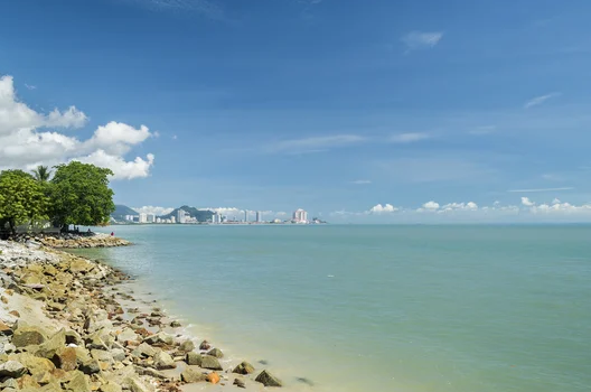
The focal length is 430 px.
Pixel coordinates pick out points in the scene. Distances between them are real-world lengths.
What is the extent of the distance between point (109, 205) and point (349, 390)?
7007 cm

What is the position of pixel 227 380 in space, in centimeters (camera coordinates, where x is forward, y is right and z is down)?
(1226, -195, 530)

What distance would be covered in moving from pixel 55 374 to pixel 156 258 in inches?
1867

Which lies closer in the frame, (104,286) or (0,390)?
(0,390)

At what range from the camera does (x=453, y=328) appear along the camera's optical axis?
19.7 m

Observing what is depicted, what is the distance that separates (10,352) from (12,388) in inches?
91.6

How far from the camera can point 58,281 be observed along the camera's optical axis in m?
26.2

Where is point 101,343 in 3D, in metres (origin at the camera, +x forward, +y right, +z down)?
(12.63, -5.73, 4.35)

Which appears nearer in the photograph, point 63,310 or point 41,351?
point 41,351

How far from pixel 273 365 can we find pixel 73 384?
6.60 m

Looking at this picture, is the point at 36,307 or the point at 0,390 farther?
the point at 36,307

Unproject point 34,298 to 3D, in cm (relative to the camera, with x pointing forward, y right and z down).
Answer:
(1972, -1201, 471)

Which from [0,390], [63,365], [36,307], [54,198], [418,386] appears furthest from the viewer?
[54,198]

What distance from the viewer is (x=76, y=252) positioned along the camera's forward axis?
56.7 m

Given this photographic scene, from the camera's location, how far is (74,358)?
33.6 feet

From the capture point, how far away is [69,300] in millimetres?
21364

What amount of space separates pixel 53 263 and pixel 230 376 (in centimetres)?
2816

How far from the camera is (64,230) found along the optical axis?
7632 cm

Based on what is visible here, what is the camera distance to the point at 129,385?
9941 millimetres

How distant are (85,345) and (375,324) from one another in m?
12.8

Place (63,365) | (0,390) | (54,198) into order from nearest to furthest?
(0,390) → (63,365) → (54,198)

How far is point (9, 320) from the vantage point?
1327 cm

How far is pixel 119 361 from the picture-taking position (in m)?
12.2
